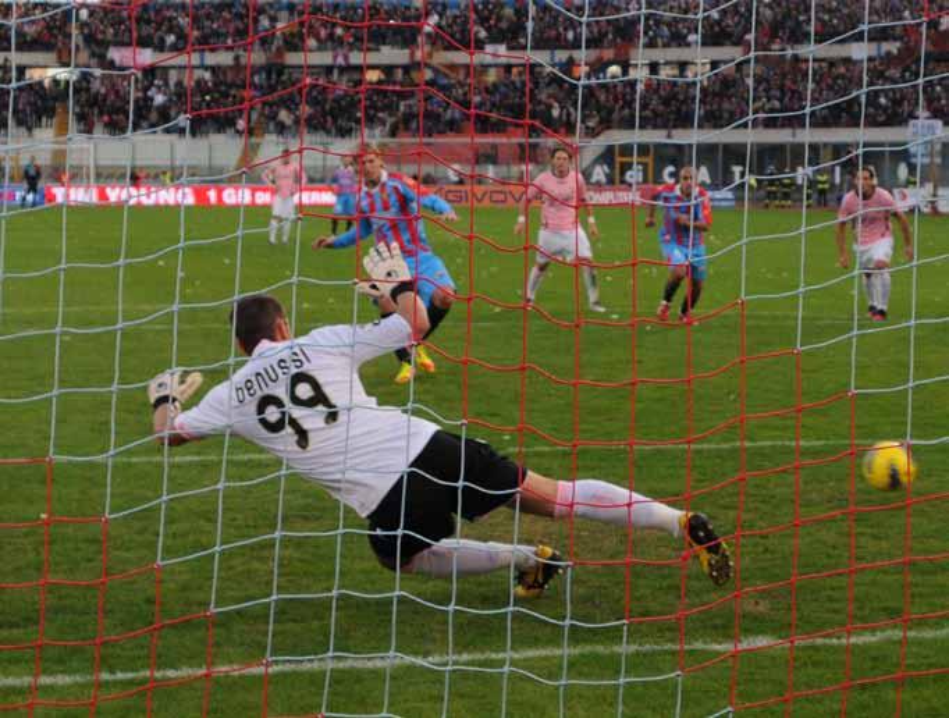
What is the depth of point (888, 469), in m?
7.000
